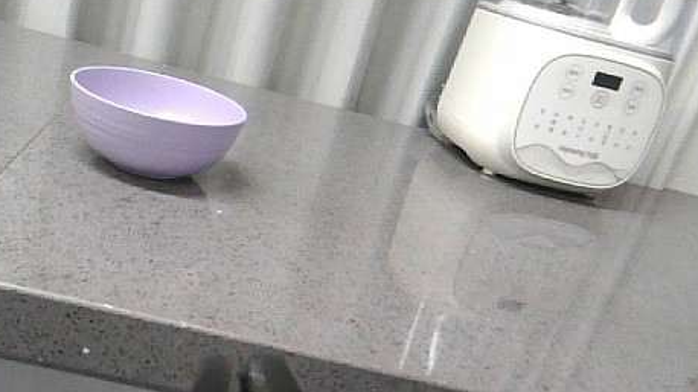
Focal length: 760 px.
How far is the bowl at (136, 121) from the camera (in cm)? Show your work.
True span: about 12.0 cm
Edges: (73, 108), (234, 142)
Span in the image = sqrt((234 - 73)^2 + (142 - 108)^2) = 165 px
Distance from the camera = focal length * true span / span in the image = 760 * 12.0 / 165 = 55.3 cm
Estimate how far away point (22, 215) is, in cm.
46.5
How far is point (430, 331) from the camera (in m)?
0.462
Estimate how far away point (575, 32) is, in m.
0.783
